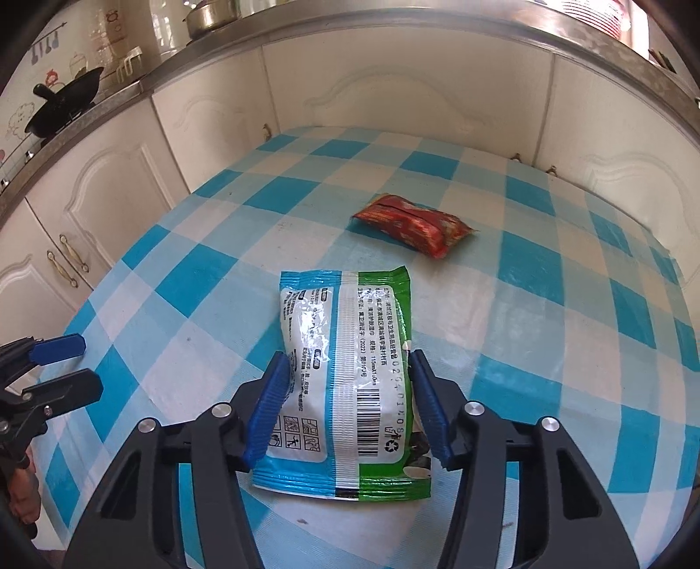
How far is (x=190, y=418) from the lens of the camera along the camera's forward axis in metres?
0.113

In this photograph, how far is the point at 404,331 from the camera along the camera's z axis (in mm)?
127

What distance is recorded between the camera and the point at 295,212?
21.5 centimetres

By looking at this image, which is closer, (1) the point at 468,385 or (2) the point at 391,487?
(2) the point at 391,487

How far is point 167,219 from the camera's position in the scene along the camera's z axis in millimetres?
240

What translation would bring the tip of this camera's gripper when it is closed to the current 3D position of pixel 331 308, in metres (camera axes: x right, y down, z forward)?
(-0.011, -0.027, 0.006)

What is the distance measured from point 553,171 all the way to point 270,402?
15.27 inches

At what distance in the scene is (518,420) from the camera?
103 mm

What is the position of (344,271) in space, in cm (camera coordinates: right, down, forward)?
(-0.4, -1.1, 15.6)

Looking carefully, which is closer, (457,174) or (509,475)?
(509,475)

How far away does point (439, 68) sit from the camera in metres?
0.229

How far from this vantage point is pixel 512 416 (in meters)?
0.105

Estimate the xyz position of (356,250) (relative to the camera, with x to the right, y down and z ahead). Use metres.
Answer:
(0.003, -0.027, 0.181)

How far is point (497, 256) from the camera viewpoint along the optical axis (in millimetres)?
170

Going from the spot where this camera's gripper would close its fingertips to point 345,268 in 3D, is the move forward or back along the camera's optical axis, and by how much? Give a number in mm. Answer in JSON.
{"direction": "forward", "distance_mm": 42}

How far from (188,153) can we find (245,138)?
0.247 m

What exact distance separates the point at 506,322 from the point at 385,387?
0.279 feet

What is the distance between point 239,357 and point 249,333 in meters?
0.016

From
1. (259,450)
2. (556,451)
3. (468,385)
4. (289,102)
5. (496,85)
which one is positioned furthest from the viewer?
(289,102)

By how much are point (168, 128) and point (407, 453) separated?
80.8 centimetres

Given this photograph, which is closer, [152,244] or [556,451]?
[556,451]

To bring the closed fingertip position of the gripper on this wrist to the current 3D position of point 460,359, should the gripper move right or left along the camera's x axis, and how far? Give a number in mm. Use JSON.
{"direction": "right", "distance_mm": 55}

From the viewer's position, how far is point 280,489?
89 millimetres

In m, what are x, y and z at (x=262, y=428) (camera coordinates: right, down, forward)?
(-0.029, 0.045, 0.077)

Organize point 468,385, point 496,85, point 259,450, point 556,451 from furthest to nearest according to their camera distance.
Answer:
point 496,85 > point 468,385 > point 259,450 > point 556,451

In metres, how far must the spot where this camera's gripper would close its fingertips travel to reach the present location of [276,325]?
0.051

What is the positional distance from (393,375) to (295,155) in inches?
11.32
